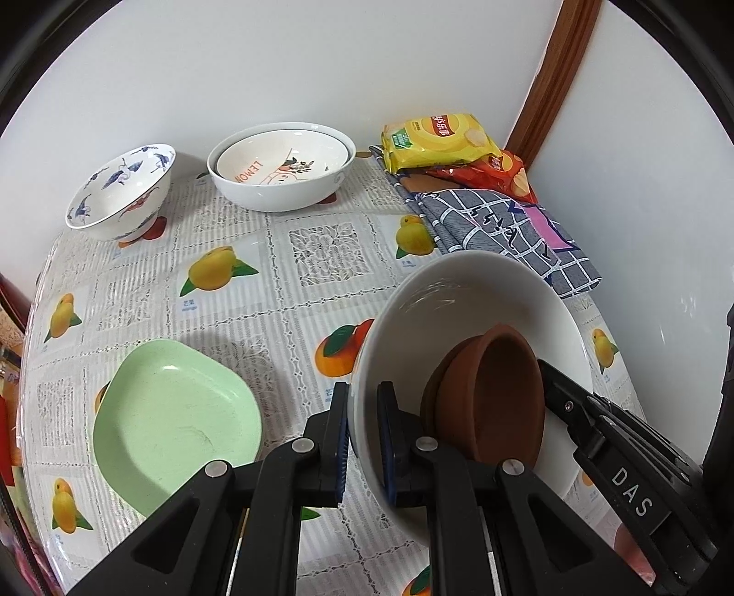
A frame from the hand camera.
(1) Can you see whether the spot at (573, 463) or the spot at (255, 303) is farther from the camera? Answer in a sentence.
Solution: That would be the spot at (255, 303).
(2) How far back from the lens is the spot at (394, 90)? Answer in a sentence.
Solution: I'd estimate 36.1 cm.
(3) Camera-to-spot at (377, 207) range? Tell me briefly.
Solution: Estimated at 37.0 cm.
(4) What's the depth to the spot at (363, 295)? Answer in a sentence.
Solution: It's about 29.2 cm away.
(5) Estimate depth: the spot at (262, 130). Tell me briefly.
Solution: About 34.6 cm.
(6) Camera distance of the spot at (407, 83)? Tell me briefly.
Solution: Looks like 35.3 cm.
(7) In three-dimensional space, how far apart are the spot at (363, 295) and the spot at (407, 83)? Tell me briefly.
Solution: Roughly 39.0 cm in a straight line.
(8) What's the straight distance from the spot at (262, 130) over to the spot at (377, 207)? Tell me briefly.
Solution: Roughly 22.5 cm.
